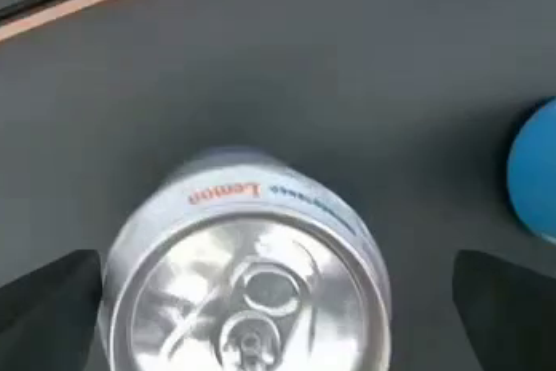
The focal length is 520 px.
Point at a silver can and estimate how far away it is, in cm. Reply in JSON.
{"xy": [246, 314], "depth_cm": 10.1}
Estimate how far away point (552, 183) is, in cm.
19.0
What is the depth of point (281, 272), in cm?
10.0
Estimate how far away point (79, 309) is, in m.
0.094
